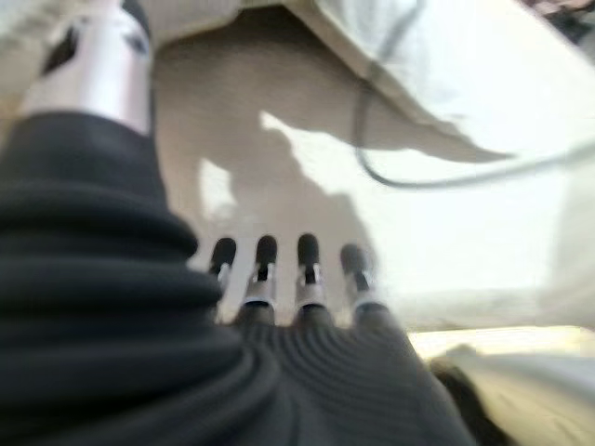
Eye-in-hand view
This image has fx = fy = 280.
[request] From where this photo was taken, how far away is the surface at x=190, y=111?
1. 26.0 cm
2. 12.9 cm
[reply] 1. 26.0 cm
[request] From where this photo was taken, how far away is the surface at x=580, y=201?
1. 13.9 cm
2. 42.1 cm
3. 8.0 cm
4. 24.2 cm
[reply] 2. 42.1 cm
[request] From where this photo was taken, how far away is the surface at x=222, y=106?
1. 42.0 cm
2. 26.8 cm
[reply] 2. 26.8 cm
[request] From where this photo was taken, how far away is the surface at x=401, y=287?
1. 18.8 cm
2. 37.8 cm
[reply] 2. 37.8 cm
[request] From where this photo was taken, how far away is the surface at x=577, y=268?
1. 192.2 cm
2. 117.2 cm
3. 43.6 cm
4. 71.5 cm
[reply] 3. 43.6 cm
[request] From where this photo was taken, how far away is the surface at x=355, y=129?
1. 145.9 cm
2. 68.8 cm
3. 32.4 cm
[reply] 3. 32.4 cm
